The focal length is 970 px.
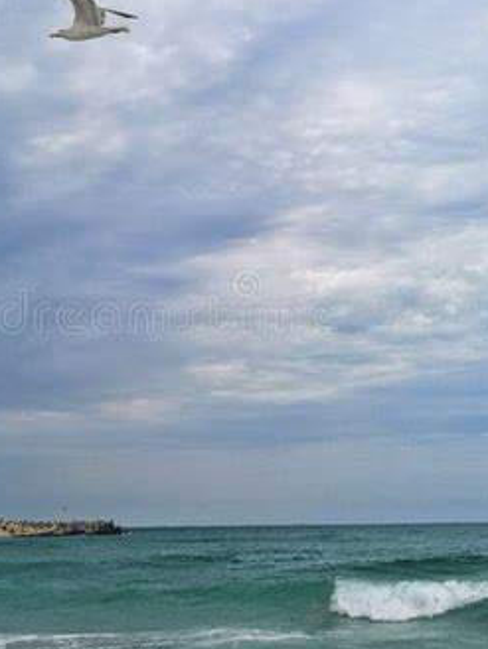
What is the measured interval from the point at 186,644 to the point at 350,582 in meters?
8.01

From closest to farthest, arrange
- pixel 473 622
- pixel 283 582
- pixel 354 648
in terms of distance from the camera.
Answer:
pixel 354 648
pixel 473 622
pixel 283 582

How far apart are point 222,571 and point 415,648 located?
71.9ft

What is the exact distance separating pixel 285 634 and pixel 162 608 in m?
5.42

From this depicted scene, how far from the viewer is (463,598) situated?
22811 mm

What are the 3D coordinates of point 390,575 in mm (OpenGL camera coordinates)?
(4378, -7587, -29895)

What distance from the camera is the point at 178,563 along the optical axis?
43441mm

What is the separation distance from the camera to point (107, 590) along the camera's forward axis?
2633 cm

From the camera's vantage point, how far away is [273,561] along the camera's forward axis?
44979 millimetres

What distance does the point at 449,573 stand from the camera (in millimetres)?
30472

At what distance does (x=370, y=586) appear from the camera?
23.1 m

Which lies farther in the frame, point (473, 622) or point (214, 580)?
point (214, 580)

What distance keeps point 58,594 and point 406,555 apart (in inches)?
978

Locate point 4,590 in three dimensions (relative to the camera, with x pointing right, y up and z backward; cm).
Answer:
(-687, -767, -2758)

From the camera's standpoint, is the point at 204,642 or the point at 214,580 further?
the point at 214,580

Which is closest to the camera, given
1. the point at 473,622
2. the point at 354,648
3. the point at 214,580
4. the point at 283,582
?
the point at 354,648

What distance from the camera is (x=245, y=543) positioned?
76.4m

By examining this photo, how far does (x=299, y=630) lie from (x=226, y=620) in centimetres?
212

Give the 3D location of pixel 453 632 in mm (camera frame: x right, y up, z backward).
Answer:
(3757, -5572, -17987)

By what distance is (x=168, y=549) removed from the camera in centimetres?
6238

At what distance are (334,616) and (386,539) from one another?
5584 centimetres

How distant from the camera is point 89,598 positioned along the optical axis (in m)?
24.6

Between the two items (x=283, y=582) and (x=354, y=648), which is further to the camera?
(x=283, y=582)
